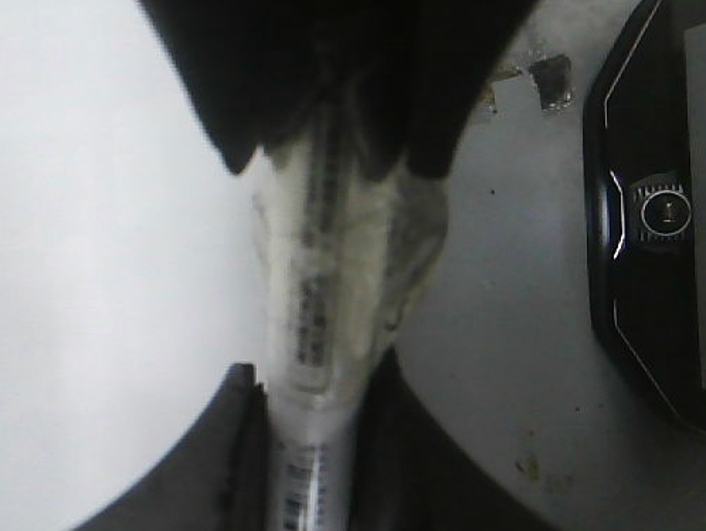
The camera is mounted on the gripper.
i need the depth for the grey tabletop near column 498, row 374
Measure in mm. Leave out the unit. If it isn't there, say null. 992
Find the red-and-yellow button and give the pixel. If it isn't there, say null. null
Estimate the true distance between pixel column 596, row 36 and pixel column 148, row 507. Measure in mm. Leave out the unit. 987
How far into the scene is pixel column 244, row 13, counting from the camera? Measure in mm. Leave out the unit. 67
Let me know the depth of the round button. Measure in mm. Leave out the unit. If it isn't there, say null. 792
